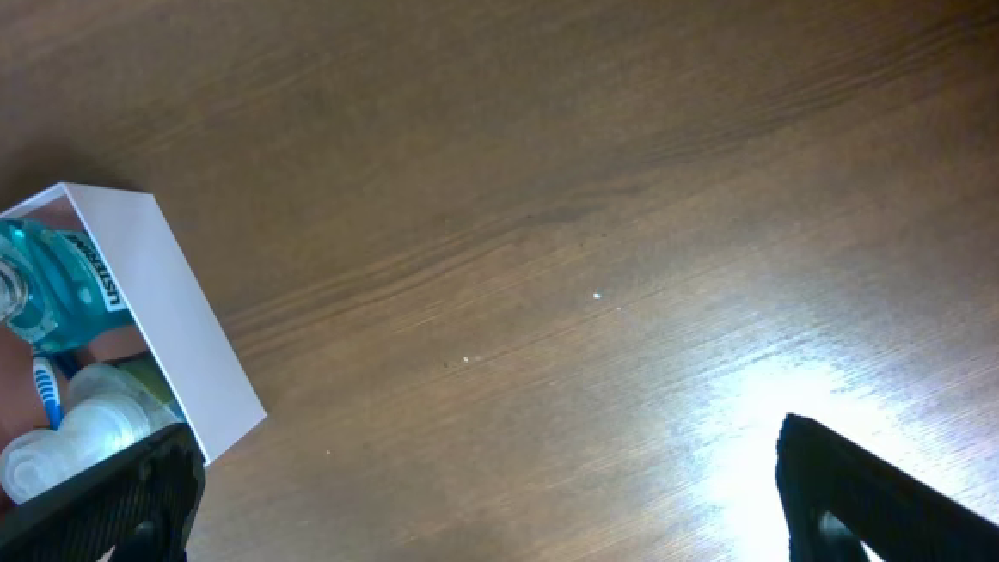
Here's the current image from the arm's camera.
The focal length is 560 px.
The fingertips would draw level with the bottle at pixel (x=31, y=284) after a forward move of 7.0 in.
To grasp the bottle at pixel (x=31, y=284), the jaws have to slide left.
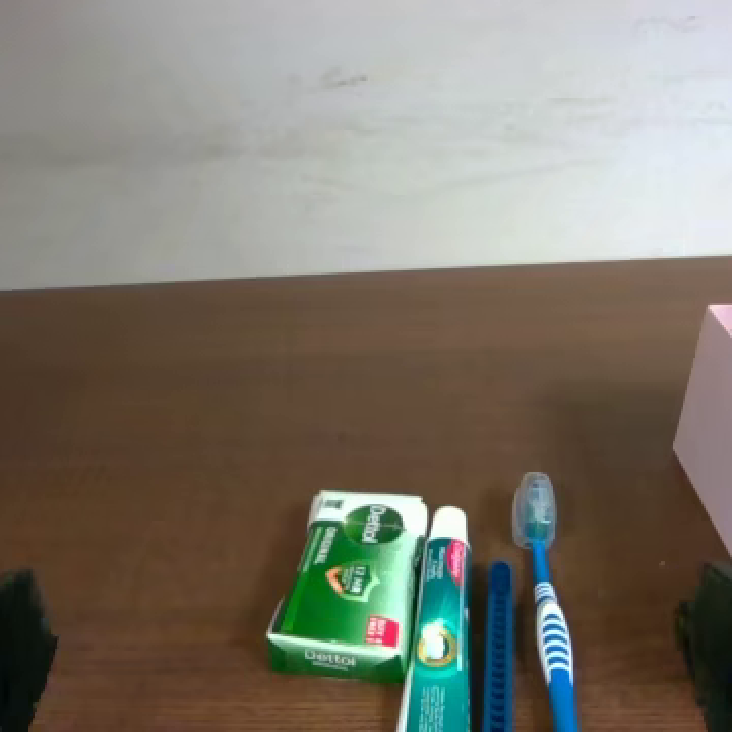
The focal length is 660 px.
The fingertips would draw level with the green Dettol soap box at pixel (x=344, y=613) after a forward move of 4.9 in.
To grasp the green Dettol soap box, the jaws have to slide left.
